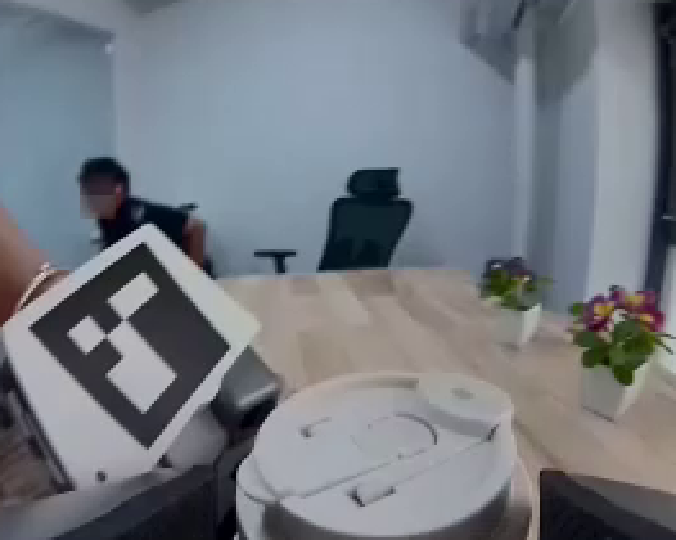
Estimate the distance from the camera to the point at (587, 345). Reply in plain English.
Seen from the camera, the point at (587, 345) lies at a depth of 0.39m.
How far would I have to move to get from the point at (232, 240) to the point at (664, 410) in a straight line? Reply in plain English.
distance from the point at (232, 240) to the point at (664, 410) is roughly 2.96m
depth of the point at (394, 219)
Reply in plain English.
Looking through the camera, the point at (394, 219) is about 2.00m away.
Judge whether the point at (489, 289) lies more than 1m away from the camera.
No.
Which one is deeper in the image, the point at (484, 109) or the point at (664, 410)? Reply in plain English.
For the point at (664, 410) versus the point at (484, 109), the deeper object is the point at (484, 109).
What's the straight distance from the point at (214, 183) over to the point at (587, 345)? Reply in plain English.
The distance separating the point at (214, 183) and the point at (587, 345) is roughly 2.98m.
